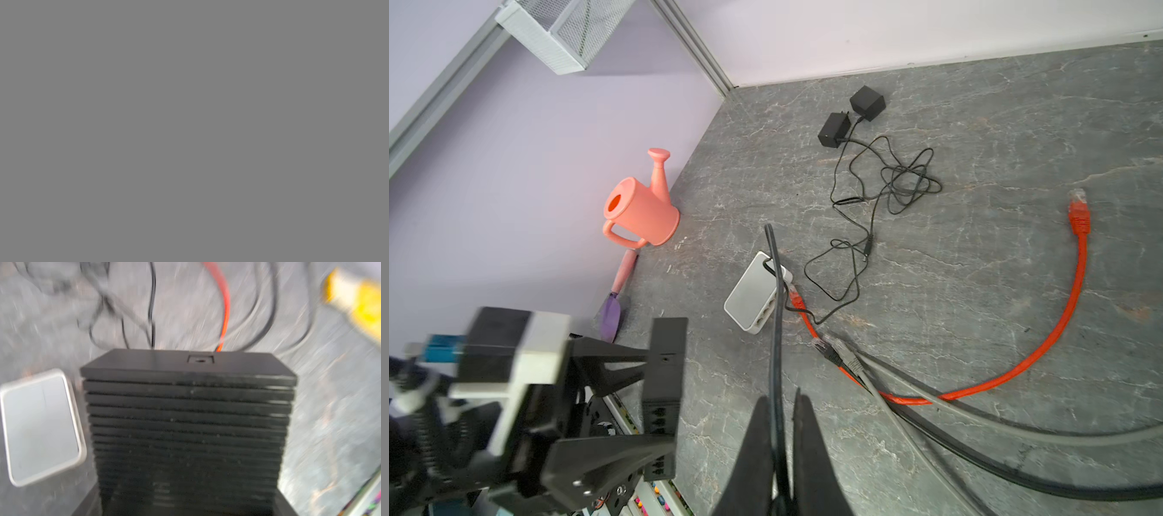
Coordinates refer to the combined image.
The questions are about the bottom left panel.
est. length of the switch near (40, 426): 11.0 centimeters
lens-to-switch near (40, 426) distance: 22.2 centimeters
